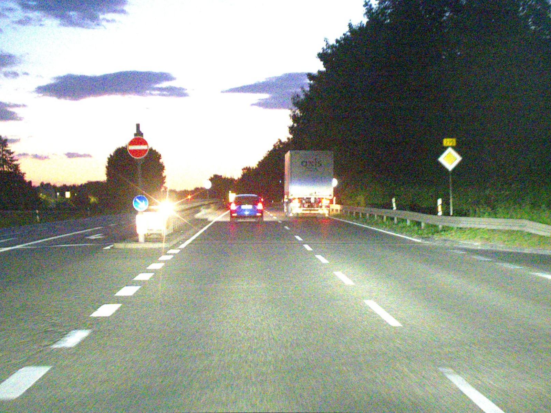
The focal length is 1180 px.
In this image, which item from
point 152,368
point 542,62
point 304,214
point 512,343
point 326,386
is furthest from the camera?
point 304,214

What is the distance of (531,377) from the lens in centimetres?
1041

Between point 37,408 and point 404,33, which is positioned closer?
point 37,408

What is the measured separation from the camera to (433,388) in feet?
32.3

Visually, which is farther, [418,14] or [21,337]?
[418,14]

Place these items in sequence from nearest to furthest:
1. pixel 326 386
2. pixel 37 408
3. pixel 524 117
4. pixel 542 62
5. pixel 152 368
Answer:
pixel 37 408, pixel 326 386, pixel 152 368, pixel 542 62, pixel 524 117

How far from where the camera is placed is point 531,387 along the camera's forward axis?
9801mm

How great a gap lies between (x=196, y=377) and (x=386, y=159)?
59743 mm

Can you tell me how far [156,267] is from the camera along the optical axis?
2601cm

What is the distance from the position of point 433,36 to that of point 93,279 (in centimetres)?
3754

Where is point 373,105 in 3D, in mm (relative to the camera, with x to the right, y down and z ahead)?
(4707, -4809, 56756)

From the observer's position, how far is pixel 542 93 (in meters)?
36.8

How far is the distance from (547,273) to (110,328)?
12.5 metres

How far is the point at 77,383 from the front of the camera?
10.1 meters

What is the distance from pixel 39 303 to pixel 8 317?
6.93 feet

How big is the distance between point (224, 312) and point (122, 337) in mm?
3030

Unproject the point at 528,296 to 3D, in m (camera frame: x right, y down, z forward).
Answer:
(3.98, 1.41, 18.60)

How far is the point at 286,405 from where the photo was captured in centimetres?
907

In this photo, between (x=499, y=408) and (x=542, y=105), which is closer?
(x=499, y=408)

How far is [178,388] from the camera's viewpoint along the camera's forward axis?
9.85 m

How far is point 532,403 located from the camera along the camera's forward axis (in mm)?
9176

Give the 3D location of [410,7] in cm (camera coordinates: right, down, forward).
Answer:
(680, -996, 5955)

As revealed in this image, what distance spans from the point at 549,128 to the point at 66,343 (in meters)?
26.9
